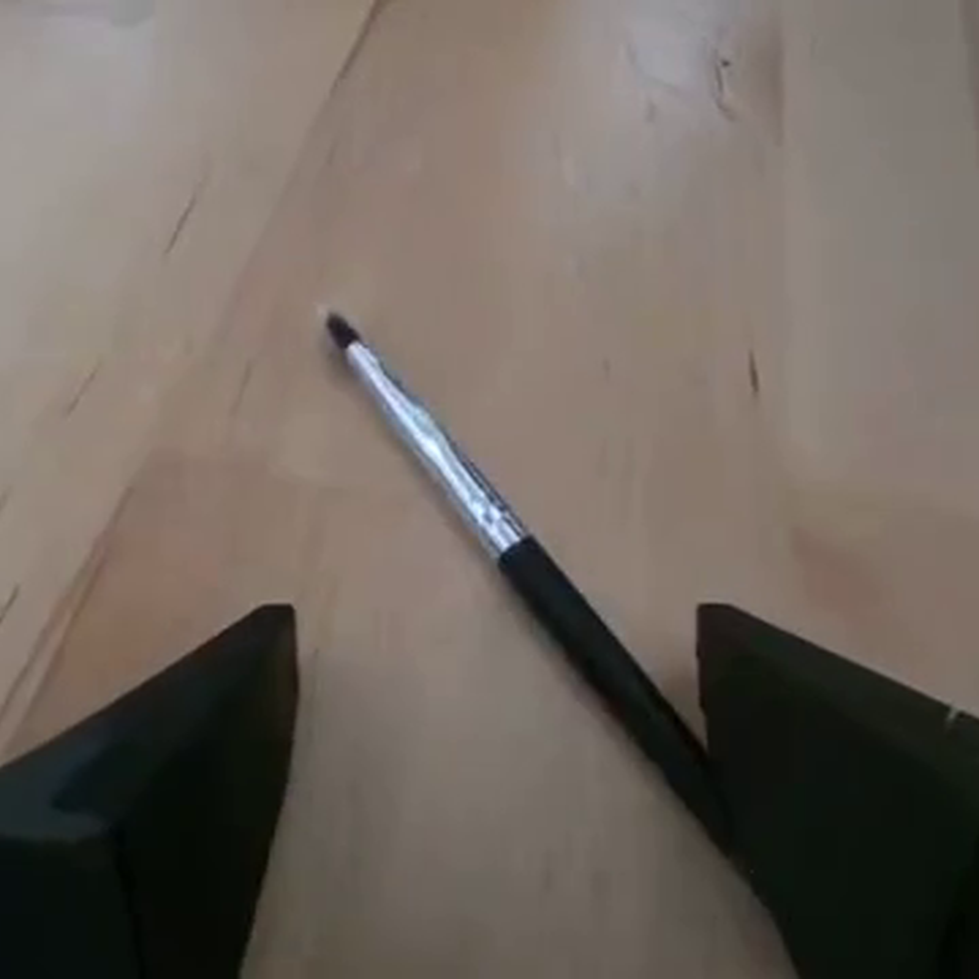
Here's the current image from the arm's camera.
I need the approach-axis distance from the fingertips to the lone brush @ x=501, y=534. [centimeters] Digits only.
1.4

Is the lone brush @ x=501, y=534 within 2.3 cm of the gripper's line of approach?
Yep.

